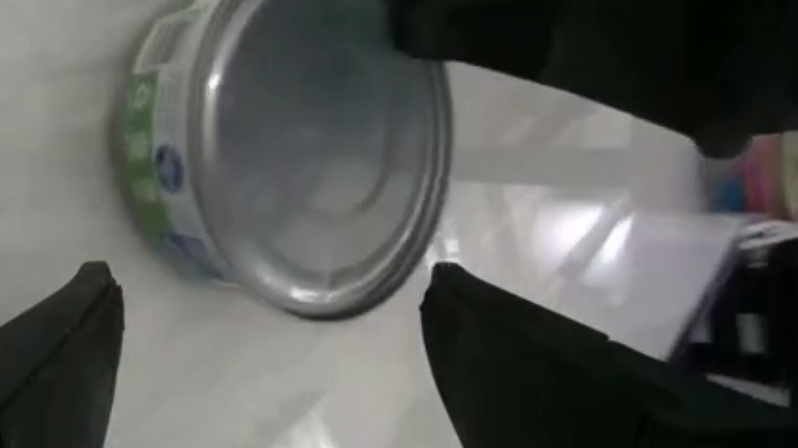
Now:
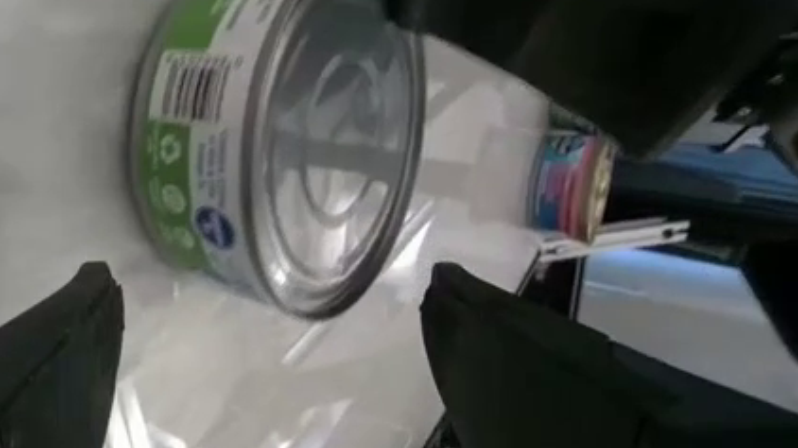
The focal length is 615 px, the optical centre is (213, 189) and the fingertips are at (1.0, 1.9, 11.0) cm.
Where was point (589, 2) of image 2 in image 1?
[617, 1]
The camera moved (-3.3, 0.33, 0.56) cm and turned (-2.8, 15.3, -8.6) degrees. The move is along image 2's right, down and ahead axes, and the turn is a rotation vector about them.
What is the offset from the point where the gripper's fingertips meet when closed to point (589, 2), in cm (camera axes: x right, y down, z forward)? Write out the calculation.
Same point in image 1: (617, 1)
Lens distortion: small
With the camera's turn undone = (617, 1) rotated by (2.8, -15.3, 8.6) degrees = (439, 38)
Disparity in x = 439 − 589 = -150 px
Pixels from centre = 439 − 213 = 226 px
Depth = (focal length × move right − pixels from centre × move ahead) / disparity = (615 × (-3.3) − 226 × 0.56) / (-150) = (-2029.5 − 126.56) / (-150) = -2156.06 / (-150) = 14.4 cm
Right of the camera = (x − centre x) × depth / focal length = (589 − 213) × 14.4 / 615 = 8.8 cm
Down from the camera = (y − centre y) × depth / focal length = (2 − 189) × 14.4 / 615 = -4.4 cm
Offset = (right, down, depth) − fingertips = (8.8, -4.4, 14.4) − (1.0, 1.9, 11.0) = (7.8, -6.3, 3.4) cm
Between the fingers? no
